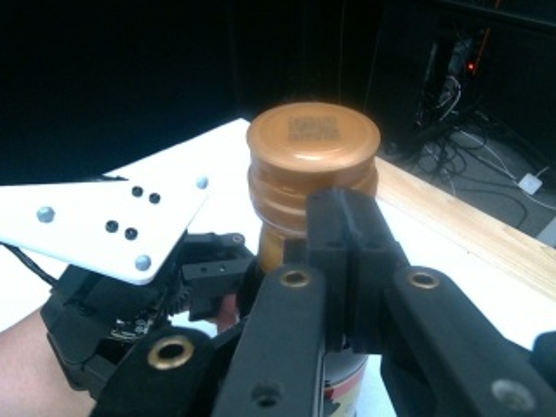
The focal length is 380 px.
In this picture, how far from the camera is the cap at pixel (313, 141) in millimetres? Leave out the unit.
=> 94
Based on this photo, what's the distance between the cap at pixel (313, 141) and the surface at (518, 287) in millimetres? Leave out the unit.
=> 354
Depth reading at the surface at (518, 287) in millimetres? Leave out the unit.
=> 350
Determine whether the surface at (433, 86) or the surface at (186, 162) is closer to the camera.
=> surface at (186, 162)
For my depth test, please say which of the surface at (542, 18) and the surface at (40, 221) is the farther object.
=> surface at (542, 18)
